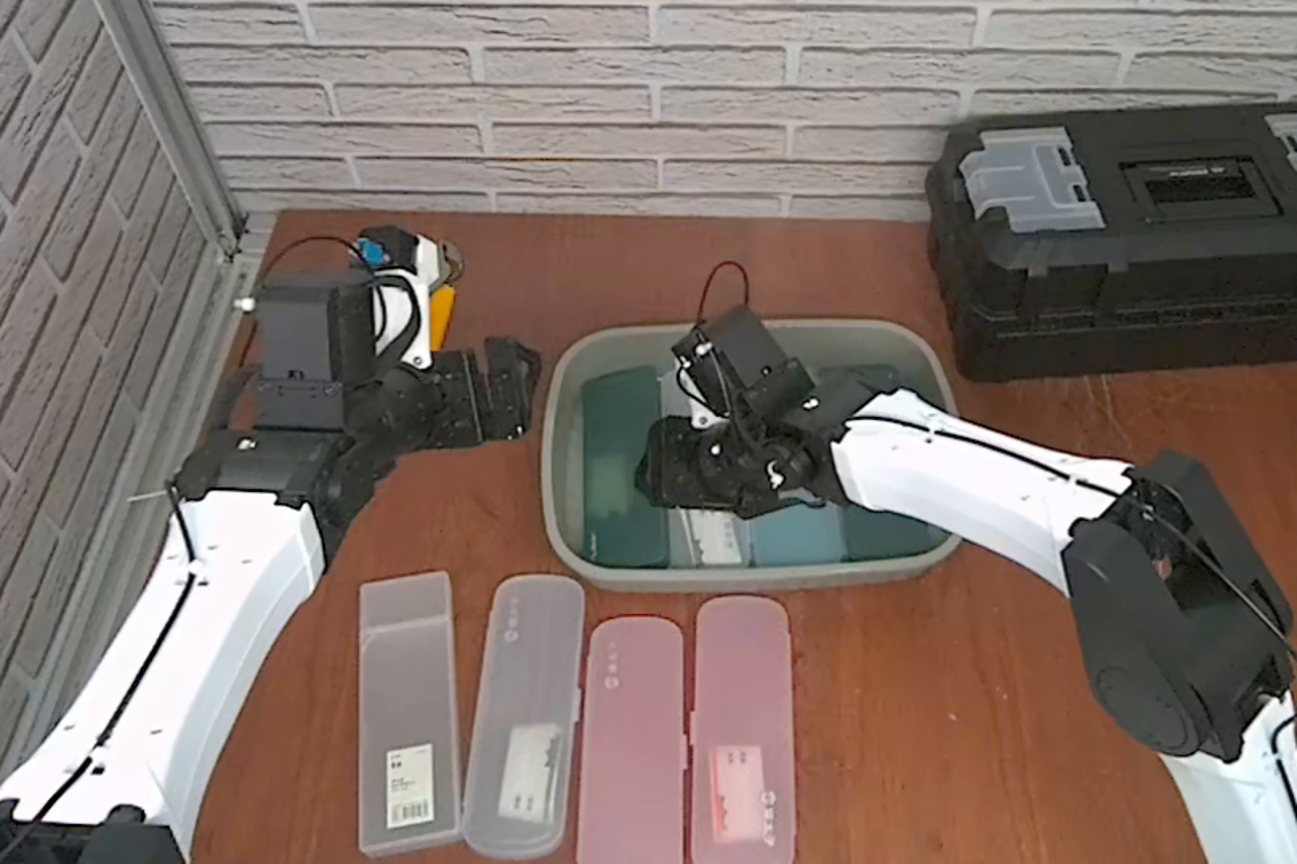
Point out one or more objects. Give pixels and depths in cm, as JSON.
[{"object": "clear rectangular pencil case", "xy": [408, 747], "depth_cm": 86.0}, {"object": "clear rounded pencil case", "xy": [526, 799], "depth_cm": 84.5}, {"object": "pink pencil case", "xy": [632, 823], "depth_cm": 84.1}, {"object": "black plastic toolbox", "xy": [1086, 246], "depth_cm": 98.6}]
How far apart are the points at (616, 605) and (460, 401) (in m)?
0.290
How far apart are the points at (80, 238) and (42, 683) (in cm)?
37.5
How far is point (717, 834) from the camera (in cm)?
83.3
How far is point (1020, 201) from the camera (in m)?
1.013
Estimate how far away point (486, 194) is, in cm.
124.4
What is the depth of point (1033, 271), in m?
0.978
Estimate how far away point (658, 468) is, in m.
0.864
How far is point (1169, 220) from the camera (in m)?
0.994
